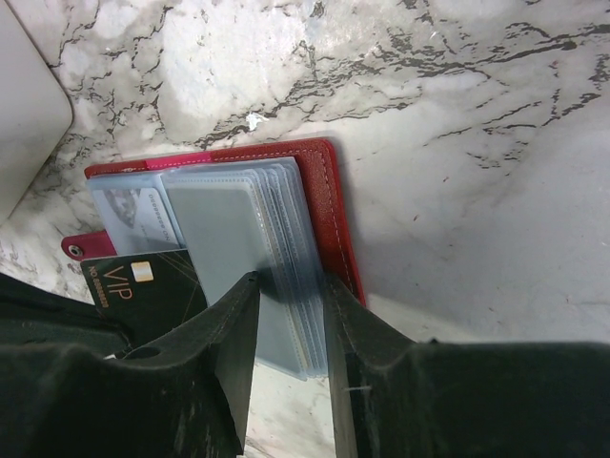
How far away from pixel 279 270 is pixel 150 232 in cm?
8.6

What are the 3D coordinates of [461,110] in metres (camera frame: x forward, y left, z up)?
(0.103, -0.043, 0.034)

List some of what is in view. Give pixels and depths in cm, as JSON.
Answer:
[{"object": "dark credit card marked VIP", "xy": [144, 282], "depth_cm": 18.3}]

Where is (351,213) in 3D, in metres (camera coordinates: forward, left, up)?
(0.137, -0.016, 0.007)

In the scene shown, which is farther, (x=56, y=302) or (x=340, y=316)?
(x=56, y=302)

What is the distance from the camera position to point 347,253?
0.450 ft

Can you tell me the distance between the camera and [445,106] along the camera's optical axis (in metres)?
0.104

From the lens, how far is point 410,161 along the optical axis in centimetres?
11.7

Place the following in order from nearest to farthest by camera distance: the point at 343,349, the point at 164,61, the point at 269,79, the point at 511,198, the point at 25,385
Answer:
the point at 25,385 < the point at 343,349 < the point at 511,198 < the point at 269,79 < the point at 164,61

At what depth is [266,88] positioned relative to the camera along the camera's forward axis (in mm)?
131

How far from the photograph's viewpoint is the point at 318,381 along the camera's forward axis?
7.58 inches

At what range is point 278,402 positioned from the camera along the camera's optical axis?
222 mm

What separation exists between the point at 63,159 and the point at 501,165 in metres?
0.237

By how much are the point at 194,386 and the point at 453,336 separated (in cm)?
10.5

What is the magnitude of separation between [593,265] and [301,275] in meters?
0.090

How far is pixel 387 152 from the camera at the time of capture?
0.391 feet

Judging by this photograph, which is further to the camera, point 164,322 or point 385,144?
point 164,322

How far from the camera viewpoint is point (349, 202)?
13.5 centimetres
